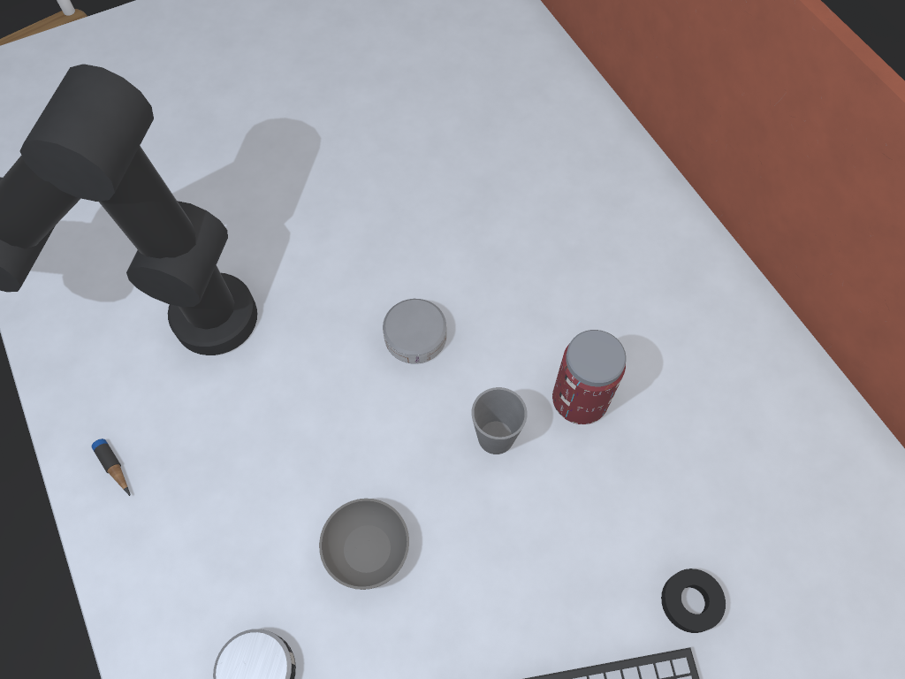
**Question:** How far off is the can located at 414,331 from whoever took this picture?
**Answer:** about 103.3 cm

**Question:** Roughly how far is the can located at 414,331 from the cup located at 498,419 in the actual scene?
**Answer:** about 16.0 cm

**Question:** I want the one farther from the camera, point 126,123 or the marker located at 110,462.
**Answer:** the marker located at 110,462

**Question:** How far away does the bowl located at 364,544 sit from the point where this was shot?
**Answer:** about 94.0 cm

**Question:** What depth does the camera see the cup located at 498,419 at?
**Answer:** about 100.4 cm

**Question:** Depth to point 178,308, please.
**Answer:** about 105.0 cm

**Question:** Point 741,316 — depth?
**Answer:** about 108.1 cm

